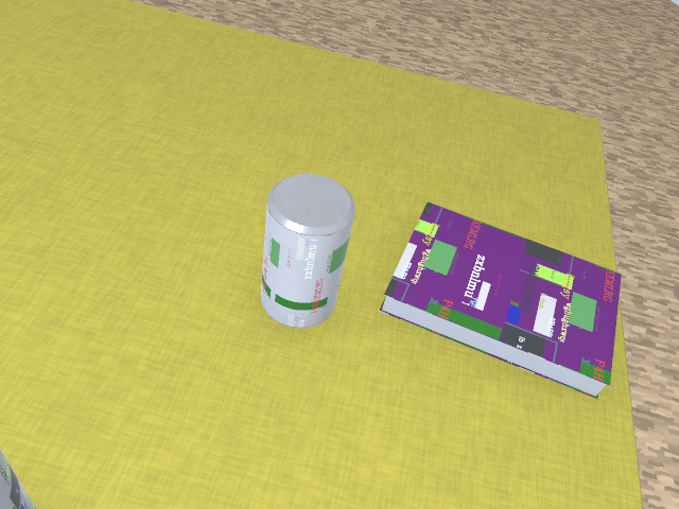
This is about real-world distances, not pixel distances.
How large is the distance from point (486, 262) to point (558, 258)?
7.6 centimetres

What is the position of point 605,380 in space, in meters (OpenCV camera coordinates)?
(0.219, 0.104, 0.507)

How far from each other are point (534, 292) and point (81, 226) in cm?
42.0

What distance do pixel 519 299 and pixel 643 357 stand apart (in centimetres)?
101.3

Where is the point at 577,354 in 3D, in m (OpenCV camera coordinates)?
(0.202, 0.085, 0.521)

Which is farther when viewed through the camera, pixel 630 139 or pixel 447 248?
pixel 630 139

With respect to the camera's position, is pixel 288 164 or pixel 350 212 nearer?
pixel 350 212

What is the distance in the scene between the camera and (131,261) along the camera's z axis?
1.814 ft

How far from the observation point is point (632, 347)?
1412mm

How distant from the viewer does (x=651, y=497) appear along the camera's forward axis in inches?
46.06

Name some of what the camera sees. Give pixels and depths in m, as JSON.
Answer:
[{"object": "book", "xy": [508, 298], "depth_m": 0.553}, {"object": "can", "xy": [305, 248], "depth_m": 0.452}]

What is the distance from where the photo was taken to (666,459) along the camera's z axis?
4.033ft

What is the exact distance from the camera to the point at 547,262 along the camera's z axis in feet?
1.939

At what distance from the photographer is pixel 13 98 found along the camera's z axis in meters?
0.683

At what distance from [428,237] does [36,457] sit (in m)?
0.371

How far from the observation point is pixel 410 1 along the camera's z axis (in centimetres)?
244.6

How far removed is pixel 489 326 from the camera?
52.9 centimetres

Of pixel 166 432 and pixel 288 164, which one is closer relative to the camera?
pixel 166 432
